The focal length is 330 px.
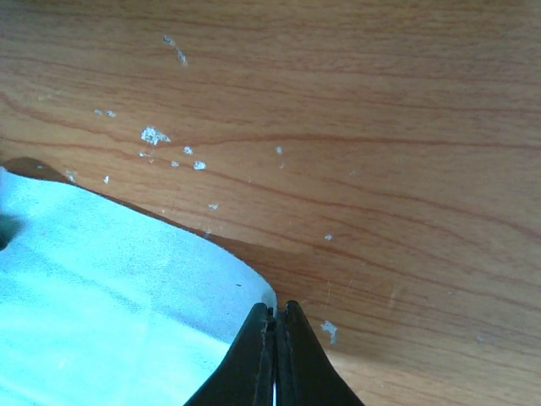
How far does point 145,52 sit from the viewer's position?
0.095m

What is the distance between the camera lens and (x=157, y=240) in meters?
0.104

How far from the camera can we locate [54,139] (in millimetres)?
104

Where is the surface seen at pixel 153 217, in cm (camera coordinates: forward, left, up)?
(10.3, 3.6, -0.5)

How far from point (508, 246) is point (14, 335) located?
6.40 inches

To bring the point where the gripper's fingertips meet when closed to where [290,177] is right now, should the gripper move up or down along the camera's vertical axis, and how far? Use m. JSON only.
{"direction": "up", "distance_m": 0.040}

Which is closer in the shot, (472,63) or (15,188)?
(472,63)

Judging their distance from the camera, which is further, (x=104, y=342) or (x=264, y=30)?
(x=104, y=342)

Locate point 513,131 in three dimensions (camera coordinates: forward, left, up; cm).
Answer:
(8.5, -6.3, 1.8)

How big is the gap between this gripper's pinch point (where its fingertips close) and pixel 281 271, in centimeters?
1.2

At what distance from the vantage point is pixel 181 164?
0.325 feet

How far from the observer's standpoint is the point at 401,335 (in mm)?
97

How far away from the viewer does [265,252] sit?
0.100 m

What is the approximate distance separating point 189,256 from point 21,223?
0.195 feet

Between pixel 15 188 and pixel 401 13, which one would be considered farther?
pixel 15 188

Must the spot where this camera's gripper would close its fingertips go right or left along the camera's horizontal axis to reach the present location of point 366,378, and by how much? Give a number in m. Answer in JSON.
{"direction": "right", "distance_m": 0.028}

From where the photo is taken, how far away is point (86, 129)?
10.2 centimetres

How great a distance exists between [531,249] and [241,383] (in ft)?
0.278

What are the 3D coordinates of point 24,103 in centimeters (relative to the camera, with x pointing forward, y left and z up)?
(10.4, 7.8, 3.1)

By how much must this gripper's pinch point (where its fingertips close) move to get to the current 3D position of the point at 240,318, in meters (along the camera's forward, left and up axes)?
(0.008, 0.011, -0.004)

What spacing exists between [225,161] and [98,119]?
0.138ft

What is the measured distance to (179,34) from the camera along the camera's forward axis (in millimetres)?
93

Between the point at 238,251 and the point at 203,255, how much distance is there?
0.037 ft

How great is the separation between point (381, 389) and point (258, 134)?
86 mm

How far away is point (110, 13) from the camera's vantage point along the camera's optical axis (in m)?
0.095
